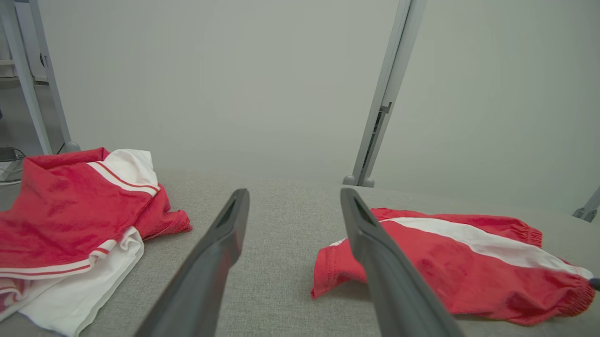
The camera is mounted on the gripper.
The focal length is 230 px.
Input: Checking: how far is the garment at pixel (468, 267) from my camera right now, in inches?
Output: 9.9 in from the camera.
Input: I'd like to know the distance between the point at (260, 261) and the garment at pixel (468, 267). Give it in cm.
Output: That's roughly 23.4 cm.
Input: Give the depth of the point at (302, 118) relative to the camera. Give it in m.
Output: Around 0.729 m.
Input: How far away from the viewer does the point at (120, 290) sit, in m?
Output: It's 0.208 m away.
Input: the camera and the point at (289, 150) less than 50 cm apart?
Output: no
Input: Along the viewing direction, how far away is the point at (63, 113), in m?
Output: It's 0.697 m away.
